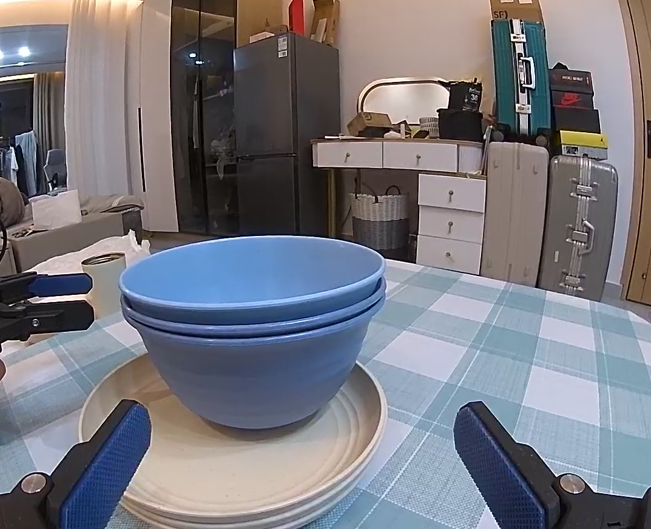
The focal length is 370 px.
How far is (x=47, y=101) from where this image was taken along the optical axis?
3.491 metres

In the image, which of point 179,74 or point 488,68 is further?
point 179,74

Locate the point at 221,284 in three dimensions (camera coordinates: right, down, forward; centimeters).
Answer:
(-8.4, 1.5, 29.3)

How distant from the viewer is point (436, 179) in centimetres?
175.0

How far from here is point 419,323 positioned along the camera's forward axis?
1.421 ft

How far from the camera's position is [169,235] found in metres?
3.063

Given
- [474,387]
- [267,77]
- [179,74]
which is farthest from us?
[179,74]

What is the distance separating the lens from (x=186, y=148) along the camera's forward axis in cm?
271.0

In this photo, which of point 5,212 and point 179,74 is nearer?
point 5,212

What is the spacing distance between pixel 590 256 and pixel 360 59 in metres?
1.830

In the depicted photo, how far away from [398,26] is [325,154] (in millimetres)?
1037

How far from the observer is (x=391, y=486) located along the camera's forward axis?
197 mm

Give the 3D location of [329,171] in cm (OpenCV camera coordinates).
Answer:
(2.7, -58.3, 227.8)

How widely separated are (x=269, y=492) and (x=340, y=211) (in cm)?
229.8

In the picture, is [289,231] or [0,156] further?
[0,156]

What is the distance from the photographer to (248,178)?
235.0 cm

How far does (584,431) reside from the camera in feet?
0.735

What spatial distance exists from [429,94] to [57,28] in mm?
3338

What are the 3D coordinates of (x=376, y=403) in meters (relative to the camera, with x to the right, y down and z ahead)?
(0.034, 0.089, 0.227)

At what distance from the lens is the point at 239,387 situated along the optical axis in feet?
0.575

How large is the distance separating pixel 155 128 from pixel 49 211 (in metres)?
2.120

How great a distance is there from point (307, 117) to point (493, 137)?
1.092 m

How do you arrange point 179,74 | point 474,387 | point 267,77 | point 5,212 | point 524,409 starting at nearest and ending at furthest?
point 524,409 < point 474,387 < point 5,212 < point 267,77 < point 179,74
